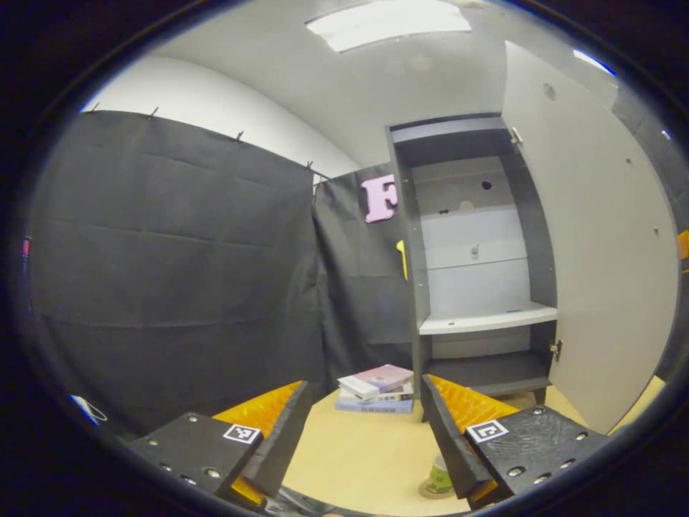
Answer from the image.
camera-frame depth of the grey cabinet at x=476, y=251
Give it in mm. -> I'd estimate 720 millimetres.
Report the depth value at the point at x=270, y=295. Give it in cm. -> 110.8 centimetres from the camera.
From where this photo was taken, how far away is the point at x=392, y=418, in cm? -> Approximately 54.0 centimetres.
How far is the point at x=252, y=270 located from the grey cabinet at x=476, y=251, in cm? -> Somewhere around 98.2 centimetres.
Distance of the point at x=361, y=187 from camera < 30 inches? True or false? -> False.
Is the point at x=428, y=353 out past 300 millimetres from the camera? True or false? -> True.
